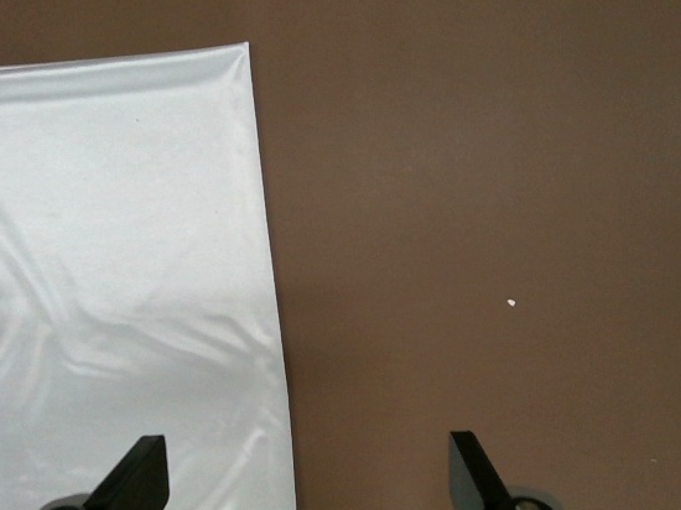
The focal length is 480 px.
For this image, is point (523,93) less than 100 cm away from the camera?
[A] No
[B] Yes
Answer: B
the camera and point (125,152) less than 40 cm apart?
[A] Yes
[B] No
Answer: B
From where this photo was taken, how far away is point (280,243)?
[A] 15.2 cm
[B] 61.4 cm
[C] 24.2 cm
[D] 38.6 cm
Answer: B
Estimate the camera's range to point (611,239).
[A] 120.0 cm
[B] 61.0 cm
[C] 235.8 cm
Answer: B
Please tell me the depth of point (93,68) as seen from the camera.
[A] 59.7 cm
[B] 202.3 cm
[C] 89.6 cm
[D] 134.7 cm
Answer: A
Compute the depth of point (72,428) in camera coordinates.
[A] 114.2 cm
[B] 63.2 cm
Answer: B
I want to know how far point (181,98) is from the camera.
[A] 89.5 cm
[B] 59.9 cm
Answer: B
